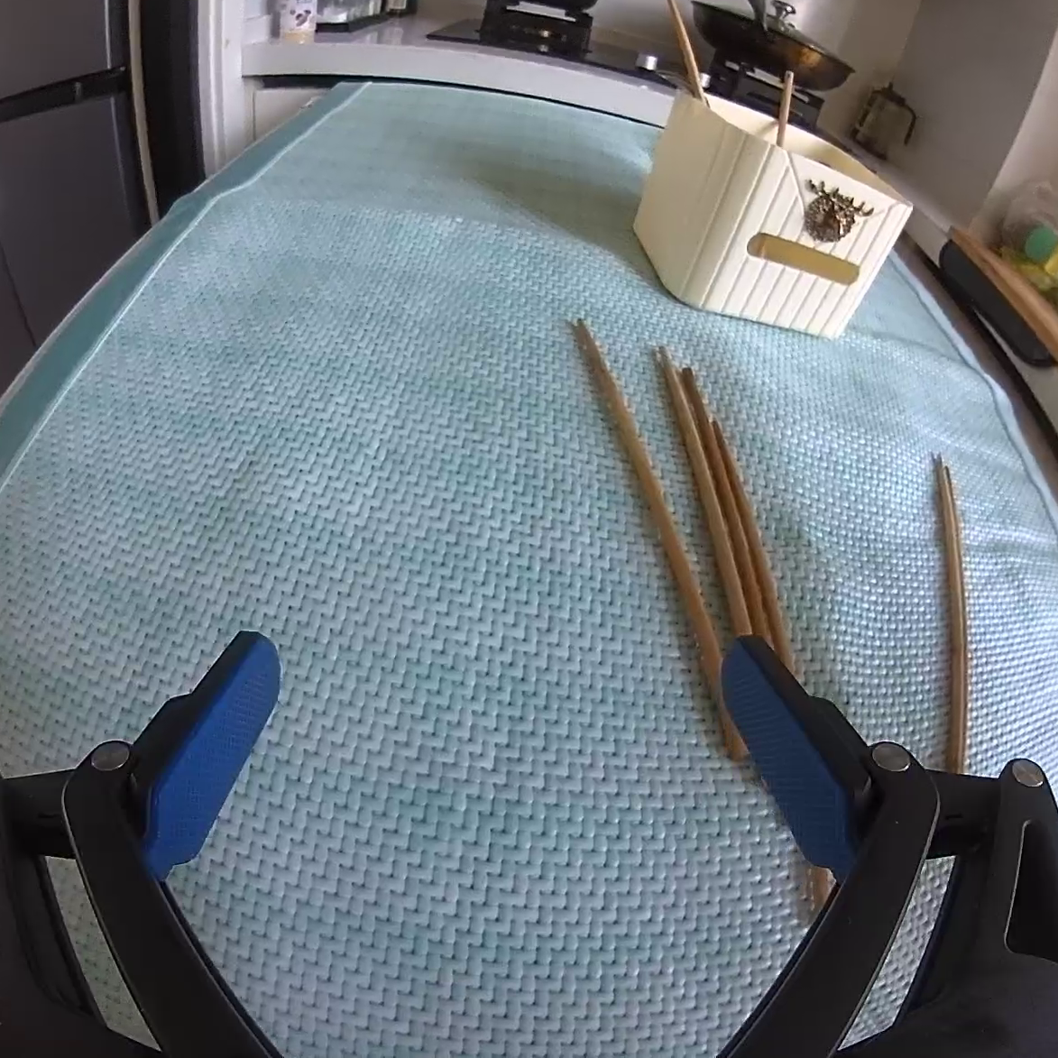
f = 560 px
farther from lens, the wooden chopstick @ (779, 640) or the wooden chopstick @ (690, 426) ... The wooden chopstick @ (690, 426)
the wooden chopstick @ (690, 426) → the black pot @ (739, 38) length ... 88 centimeters
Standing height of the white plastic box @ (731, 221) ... 13 centimeters
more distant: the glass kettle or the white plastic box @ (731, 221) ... The glass kettle
